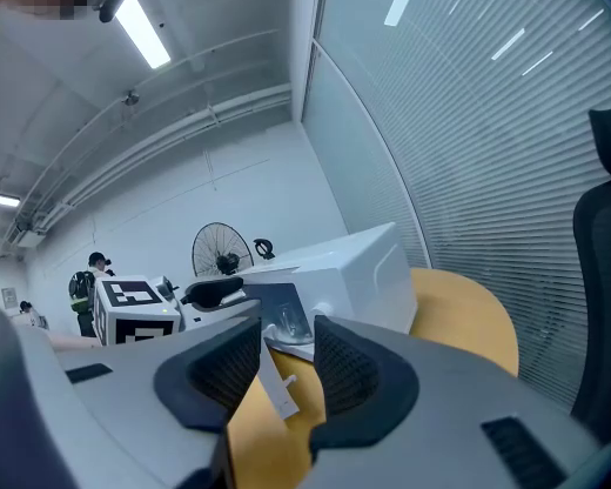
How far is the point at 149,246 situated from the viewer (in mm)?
1982

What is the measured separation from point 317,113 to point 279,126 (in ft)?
3.124

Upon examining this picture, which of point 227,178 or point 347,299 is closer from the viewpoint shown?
point 347,299

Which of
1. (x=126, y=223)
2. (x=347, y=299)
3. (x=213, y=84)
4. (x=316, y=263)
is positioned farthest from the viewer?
(x=126, y=223)

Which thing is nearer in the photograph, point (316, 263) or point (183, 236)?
point (316, 263)

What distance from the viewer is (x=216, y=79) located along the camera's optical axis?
5.039 feet

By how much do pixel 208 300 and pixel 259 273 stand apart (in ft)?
0.600

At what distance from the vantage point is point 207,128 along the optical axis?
173.3cm

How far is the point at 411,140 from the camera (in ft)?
2.355

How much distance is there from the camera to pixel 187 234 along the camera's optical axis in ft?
6.694

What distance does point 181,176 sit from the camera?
6.673 feet

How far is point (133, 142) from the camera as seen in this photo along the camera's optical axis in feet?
5.197

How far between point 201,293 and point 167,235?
8.152 ft

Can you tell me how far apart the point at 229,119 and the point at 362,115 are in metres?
1.706

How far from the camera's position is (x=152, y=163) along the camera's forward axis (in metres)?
1.972

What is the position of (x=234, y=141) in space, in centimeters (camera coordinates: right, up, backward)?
(-97.4, 143.5, -211.0)

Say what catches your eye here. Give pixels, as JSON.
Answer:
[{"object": "clear cup", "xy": [290, 323]}]

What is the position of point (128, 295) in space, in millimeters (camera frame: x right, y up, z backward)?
(-172, -56, -125)
